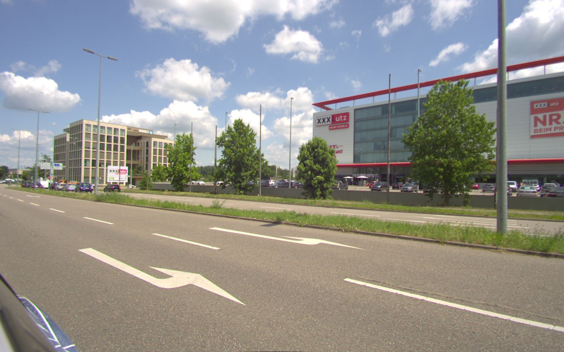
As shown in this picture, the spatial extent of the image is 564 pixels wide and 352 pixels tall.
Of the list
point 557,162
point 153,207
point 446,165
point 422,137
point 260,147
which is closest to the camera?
point 153,207

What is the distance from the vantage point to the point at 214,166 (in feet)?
140

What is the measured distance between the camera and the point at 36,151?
45.2 metres

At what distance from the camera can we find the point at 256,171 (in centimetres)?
4020

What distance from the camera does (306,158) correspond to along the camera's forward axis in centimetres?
3147

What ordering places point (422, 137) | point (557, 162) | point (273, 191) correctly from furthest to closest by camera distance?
point (557, 162), point (273, 191), point (422, 137)

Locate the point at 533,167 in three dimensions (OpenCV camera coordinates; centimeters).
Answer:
(5611, -154, 6418)

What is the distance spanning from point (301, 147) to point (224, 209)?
19710mm

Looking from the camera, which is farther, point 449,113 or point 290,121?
point 290,121

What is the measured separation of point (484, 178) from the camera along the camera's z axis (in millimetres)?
22243

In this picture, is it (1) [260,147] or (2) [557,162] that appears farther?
(2) [557,162]

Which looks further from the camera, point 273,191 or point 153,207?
point 273,191

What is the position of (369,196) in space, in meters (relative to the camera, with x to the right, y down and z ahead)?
(10.62, 2.46, 33.91)

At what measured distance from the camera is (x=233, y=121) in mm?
41352

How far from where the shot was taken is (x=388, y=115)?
1030 inches

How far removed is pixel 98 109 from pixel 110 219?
17.5 meters

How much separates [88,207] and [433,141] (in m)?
24.7

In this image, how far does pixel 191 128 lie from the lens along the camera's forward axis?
48.2 m

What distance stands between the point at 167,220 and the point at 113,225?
1.78m

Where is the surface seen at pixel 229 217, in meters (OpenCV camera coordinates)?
(-1.85, 1.62, 11.36)

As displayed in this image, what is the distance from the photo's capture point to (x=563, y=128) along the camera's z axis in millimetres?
61230

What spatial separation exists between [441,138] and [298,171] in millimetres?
15557

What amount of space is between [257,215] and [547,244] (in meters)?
7.94
